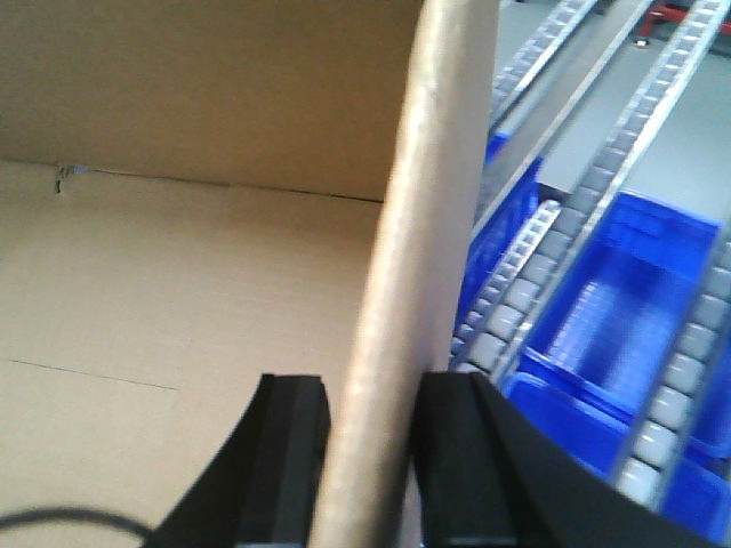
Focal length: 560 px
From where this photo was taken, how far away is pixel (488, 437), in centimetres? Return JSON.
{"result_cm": 8.7}

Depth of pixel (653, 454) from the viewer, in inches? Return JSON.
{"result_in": 18.0}

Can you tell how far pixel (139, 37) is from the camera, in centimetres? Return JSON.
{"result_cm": 21.8}

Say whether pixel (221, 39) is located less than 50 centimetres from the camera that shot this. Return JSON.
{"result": true}

